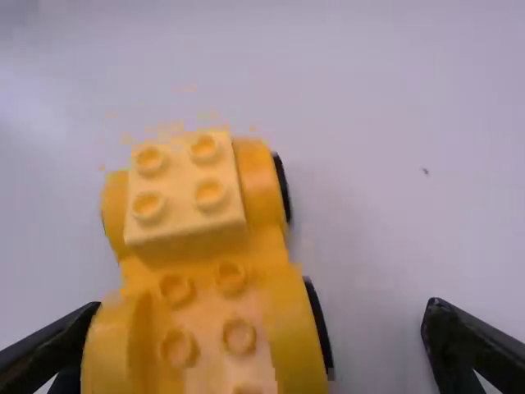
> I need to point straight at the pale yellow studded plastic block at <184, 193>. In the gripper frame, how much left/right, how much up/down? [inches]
0.9 in left, 1.4 in up
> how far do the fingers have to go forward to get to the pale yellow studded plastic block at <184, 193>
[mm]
about 9 mm
